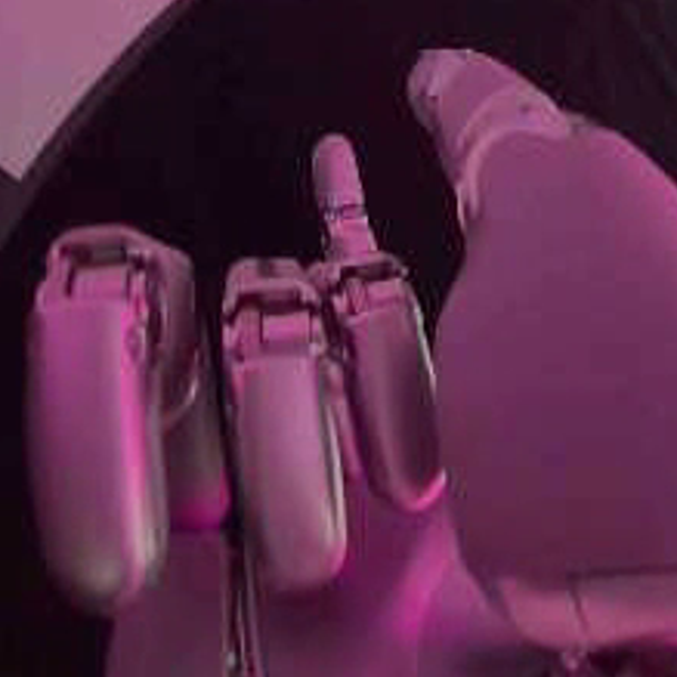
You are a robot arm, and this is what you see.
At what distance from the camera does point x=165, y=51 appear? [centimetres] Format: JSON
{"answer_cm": 21.2}

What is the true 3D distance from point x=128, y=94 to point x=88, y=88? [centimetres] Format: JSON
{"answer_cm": 3.0}

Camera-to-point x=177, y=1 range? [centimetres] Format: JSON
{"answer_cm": 19.4}

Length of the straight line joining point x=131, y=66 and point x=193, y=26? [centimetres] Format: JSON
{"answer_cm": 4.3}

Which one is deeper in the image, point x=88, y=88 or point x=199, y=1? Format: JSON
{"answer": "point x=199, y=1"}

